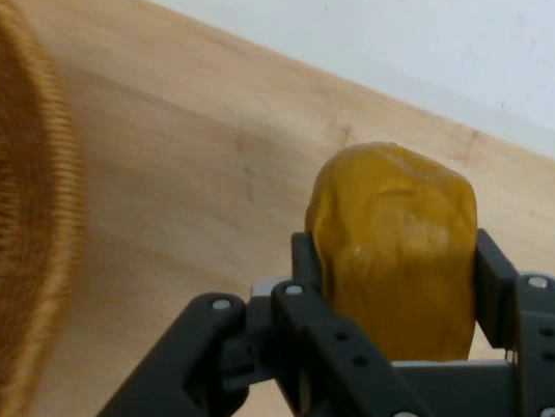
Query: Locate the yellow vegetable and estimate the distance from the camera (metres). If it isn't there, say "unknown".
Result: column 396, row 244, 0.169 metres
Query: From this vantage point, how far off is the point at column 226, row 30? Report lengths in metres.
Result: 0.342
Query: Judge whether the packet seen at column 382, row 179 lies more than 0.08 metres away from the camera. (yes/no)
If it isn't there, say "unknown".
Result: unknown
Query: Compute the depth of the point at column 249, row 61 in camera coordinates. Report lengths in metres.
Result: 0.322
